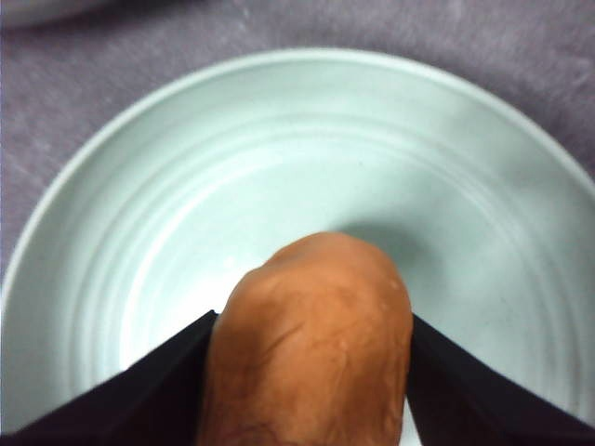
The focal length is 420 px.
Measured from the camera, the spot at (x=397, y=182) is 14 cm away.
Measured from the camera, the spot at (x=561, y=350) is 13 cm away.
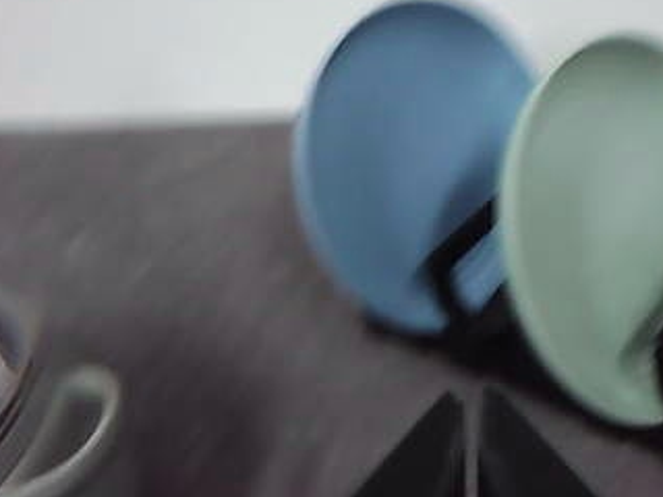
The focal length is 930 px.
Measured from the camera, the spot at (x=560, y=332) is 43 cm away.
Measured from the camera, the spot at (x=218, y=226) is 76 cm away.
